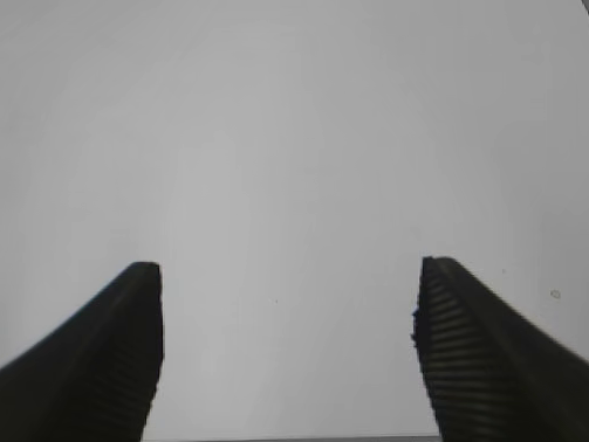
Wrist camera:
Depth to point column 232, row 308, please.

I'd say 0.371m.

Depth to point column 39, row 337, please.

I'd say 0.359m.

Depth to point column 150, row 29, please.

I'd say 0.509m.

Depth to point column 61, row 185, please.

I'd say 0.418m.

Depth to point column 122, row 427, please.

I'd say 0.098m.

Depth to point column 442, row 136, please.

I'd say 0.450m.

